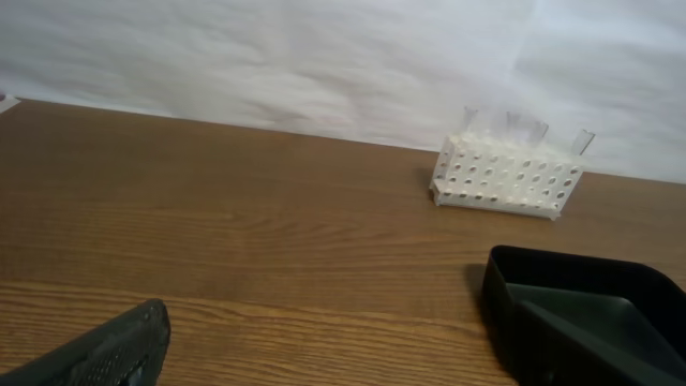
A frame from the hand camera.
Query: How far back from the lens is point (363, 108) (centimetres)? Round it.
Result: 60 cm
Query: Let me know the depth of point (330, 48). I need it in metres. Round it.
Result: 0.55 m
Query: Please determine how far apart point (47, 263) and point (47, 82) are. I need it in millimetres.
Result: 445 mm
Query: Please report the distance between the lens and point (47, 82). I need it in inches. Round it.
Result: 23 in
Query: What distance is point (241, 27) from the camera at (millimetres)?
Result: 540 mm
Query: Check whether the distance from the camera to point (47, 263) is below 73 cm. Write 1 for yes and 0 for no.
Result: 1
